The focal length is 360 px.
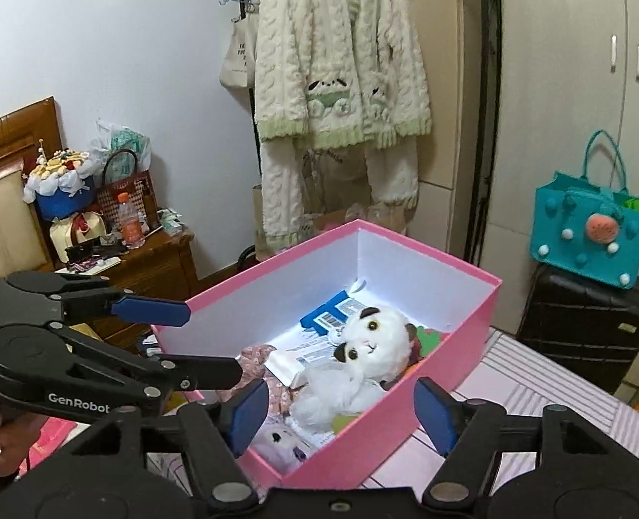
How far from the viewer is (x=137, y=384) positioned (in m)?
0.131

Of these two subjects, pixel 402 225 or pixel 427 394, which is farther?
pixel 402 225

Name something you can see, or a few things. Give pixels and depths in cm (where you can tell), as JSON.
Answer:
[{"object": "black suitcase", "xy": [587, 334], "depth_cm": 72.5}, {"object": "pink box", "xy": [375, 435], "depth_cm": 24.2}, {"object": "purple plush", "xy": [279, 448]}]

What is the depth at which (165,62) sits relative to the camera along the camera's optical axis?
115.3 cm

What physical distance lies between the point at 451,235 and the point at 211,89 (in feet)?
3.565

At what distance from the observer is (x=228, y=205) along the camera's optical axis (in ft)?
5.189

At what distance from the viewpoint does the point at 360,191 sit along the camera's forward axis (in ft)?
4.731

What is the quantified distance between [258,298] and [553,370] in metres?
0.357

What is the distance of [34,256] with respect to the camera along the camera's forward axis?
92.9 centimetres

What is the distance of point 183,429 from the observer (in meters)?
0.082

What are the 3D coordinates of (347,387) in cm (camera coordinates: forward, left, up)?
(29.7, -2.3, -10.7)

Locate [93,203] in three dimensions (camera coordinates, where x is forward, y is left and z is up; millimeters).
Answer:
(1039, 736, 204)

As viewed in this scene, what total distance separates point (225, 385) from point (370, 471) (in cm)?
16.7

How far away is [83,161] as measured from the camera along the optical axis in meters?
0.942

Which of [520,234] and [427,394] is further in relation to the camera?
[520,234]

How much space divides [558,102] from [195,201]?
1344mm

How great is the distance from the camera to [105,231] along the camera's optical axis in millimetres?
1037

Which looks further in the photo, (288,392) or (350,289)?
(350,289)
